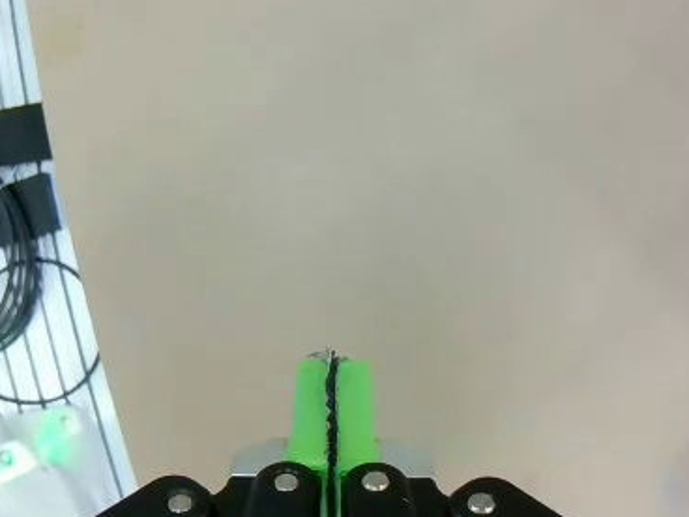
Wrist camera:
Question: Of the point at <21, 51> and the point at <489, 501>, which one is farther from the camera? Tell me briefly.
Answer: I think the point at <21, 51>.

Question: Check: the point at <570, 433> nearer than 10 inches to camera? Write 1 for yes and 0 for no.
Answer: 0

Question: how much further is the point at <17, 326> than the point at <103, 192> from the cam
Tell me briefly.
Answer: Just about 6.3 inches.

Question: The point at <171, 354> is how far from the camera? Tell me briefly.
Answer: About 18.5 inches from the camera.

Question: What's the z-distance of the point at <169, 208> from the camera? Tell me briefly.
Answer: Roughly 18.4 inches from the viewpoint.

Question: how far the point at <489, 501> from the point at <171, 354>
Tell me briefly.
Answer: They're about 15.6 inches apart.

